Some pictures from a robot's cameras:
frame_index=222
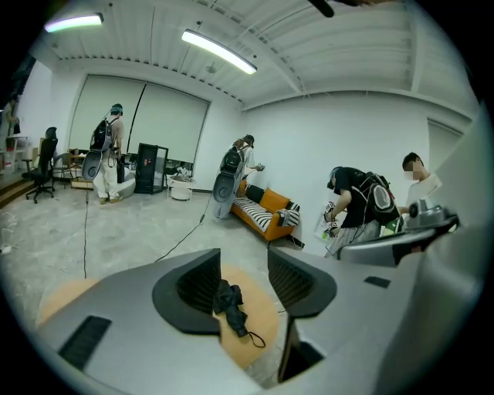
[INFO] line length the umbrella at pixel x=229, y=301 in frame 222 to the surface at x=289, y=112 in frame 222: 2.74 meters
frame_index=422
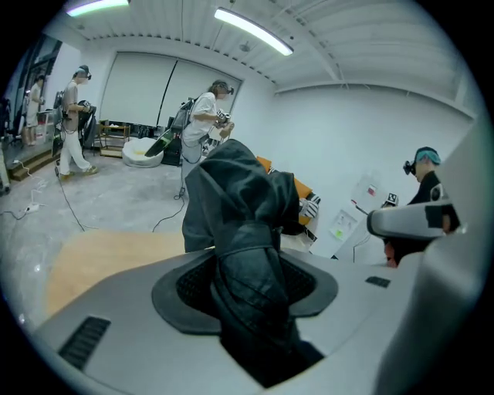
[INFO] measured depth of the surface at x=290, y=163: 2.22 meters
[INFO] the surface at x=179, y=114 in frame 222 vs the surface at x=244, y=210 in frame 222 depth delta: 0.47 meters
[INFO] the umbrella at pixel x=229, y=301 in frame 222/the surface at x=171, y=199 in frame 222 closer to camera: the umbrella at pixel x=229, y=301 in frame 222
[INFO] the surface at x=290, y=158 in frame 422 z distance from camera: 2.22 meters
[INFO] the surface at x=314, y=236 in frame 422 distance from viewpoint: 1.62 meters
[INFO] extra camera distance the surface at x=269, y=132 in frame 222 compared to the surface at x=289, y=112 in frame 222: 0.38 meters
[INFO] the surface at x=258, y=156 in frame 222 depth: 2.56 meters
